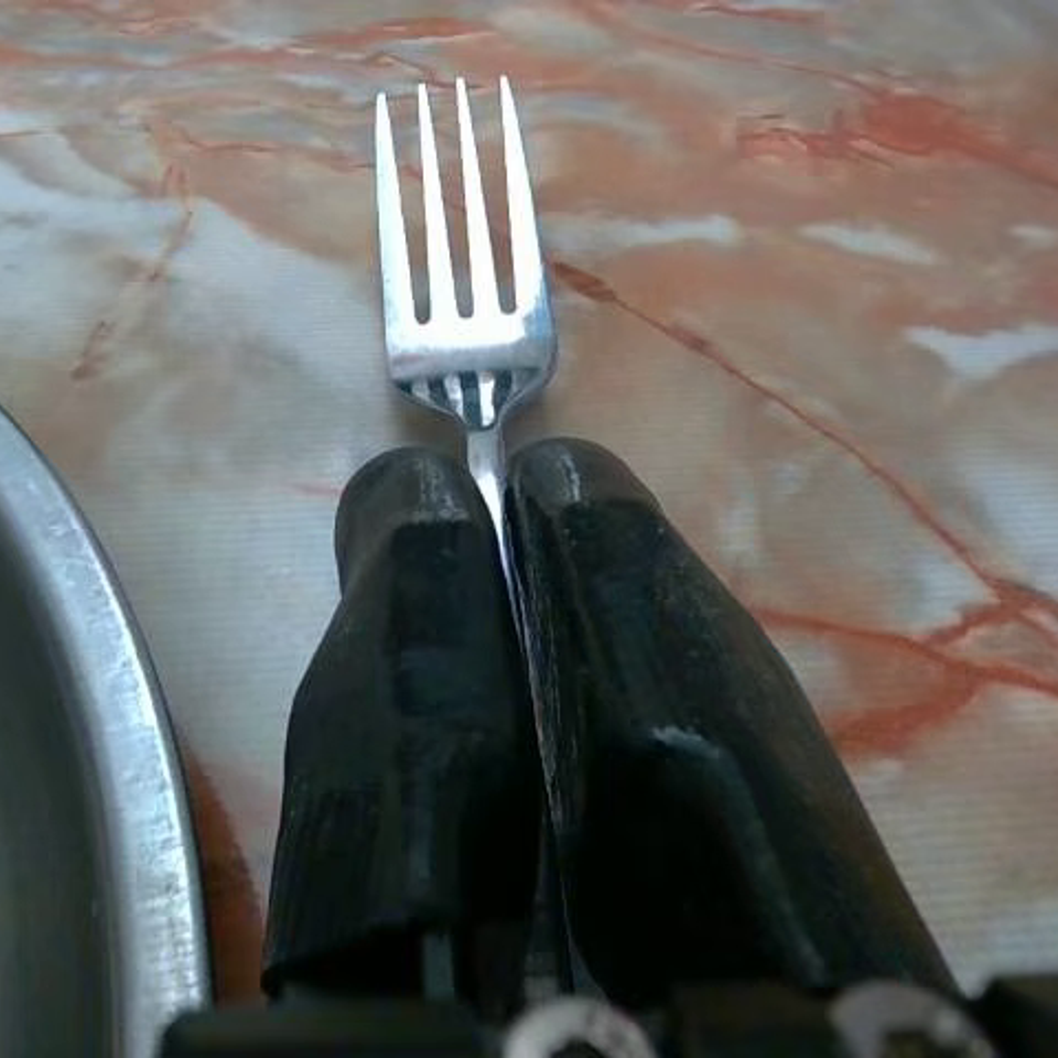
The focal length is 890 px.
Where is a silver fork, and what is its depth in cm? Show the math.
Position in the image: (472, 364)
Edge pixels: (387, 342), (553, 318)
Apparent size = sqrt((553 - 387)^2 + (342 - 318)^2) = 168 px
Actual size: about 2.6 cm
Distance = focal length * actual size / apparent size = 890 * 2.6 / 168 = 13.8 cm
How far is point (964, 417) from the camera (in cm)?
13.6
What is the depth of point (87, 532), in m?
0.081
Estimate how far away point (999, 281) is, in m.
0.157
